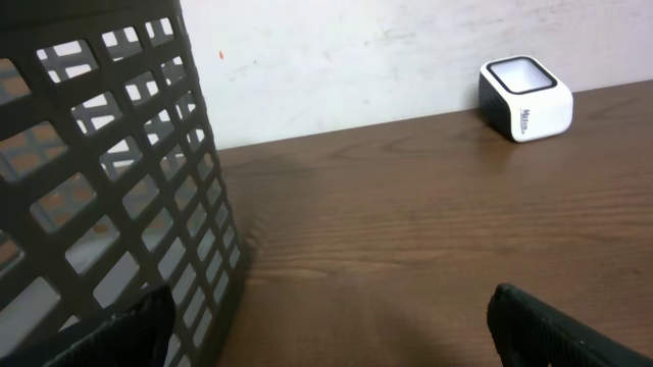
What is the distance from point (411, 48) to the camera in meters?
0.540

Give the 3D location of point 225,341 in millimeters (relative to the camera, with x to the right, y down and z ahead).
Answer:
(-85, 130, 274)

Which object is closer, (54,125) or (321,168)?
(54,125)

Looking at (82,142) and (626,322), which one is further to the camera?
(626,322)

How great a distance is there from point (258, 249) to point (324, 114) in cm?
30.9

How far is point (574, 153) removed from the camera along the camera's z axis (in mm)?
414

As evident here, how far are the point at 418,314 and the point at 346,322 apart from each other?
2.30 inches

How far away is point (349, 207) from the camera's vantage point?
0.400 metres

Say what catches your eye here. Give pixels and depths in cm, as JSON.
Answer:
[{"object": "scanner", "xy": [525, 99], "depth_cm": 42.2}]

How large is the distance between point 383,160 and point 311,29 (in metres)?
0.237

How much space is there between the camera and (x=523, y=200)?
1.169 ft

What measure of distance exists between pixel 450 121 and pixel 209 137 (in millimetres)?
423

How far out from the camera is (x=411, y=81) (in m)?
0.566

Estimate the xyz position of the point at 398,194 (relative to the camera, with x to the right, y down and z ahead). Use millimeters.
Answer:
(85, 12, 405)

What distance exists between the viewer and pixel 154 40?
0.650ft

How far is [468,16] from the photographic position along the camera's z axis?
0.517 meters

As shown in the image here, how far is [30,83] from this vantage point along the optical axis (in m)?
0.117
